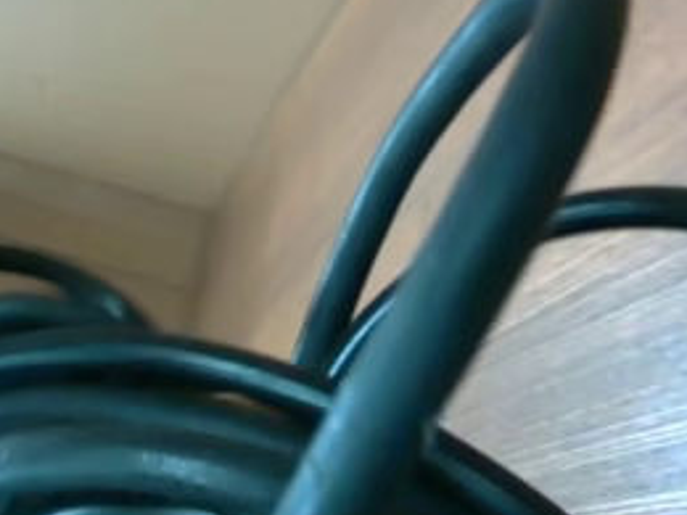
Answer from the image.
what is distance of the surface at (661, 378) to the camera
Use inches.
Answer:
approximately 11.1 inches
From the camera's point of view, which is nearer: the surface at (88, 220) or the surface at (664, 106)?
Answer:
the surface at (664, 106)
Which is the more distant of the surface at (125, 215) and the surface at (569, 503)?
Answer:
the surface at (125, 215)
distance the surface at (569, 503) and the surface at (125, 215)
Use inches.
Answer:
approximately 33.2 inches
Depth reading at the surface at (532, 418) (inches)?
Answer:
approximately 13.4 inches
